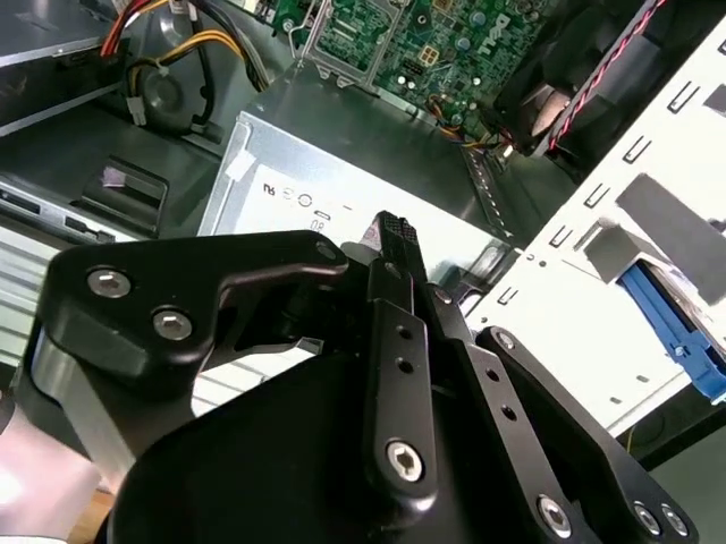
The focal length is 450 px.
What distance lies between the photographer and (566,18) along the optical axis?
0.767 ft

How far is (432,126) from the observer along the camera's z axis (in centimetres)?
32.4

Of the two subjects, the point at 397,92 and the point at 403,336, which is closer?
the point at 403,336

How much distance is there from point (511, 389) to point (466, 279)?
0.13 metres

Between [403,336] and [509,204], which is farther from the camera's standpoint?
[509,204]

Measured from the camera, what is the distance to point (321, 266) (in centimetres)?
10.7

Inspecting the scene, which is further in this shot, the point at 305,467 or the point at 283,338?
the point at 283,338

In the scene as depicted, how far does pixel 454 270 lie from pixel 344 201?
0.215 feet

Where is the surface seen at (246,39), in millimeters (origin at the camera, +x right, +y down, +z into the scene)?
(-77, -155, 298)

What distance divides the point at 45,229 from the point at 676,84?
27.6 centimetres

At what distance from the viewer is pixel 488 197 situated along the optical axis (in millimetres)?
259

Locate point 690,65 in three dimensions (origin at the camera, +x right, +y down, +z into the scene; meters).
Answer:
(0.115, -0.072, 0.155)

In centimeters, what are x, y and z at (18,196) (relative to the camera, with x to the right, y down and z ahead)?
(-16.0, -3.4, 20.7)

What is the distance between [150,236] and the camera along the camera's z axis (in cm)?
22.2

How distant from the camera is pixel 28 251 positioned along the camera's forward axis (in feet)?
0.73

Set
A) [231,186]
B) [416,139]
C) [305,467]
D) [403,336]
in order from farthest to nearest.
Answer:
[416,139]
[231,186]
[403,336]
[305,467]

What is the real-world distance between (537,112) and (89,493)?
0.47 metres

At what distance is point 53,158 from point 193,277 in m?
0.22

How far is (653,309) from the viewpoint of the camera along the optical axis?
12.55 inches

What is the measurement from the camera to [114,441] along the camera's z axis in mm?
65

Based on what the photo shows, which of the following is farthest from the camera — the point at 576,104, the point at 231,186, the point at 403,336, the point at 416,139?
the point at 416,139

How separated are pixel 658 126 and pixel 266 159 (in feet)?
0.52

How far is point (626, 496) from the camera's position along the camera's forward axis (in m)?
0.08
